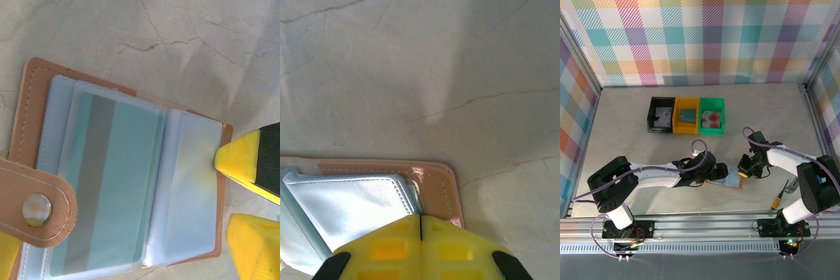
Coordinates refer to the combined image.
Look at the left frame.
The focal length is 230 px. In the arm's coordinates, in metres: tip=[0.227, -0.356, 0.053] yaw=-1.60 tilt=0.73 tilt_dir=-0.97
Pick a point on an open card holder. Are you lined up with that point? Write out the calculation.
Open card holder: pixel (33, 111)
Going straight down, the gripper lands at: (94, 211)
Error right in the picture ≈ -0.026 m
Error up in the picture ≈ 0.047 m
Picture right, in the arm's axes = (cos(yaw), sin(yaw)) = (cos(-1.60), sin(-1.60)) = (-0.029, -1.000)
Picture up, in the arm's axes = (-sin(yaw), cos(yaw)) = (1.000, -0.029)
Move = error right · picture right + error up · picture up = -0.026 · (-0.029, -1.000) + 0.047 · (1.000, -0.029) = (0.048, 0.025) m
New position = tip + move = (0.227, -0.356) + (0.048, 0.025) = (0.275, -0.331) m
Length of the move = √(0.048² + 0.025²) = 0.054 m
Lined up (within 0.02 m)? 0.054 ≥ 0.02, so no
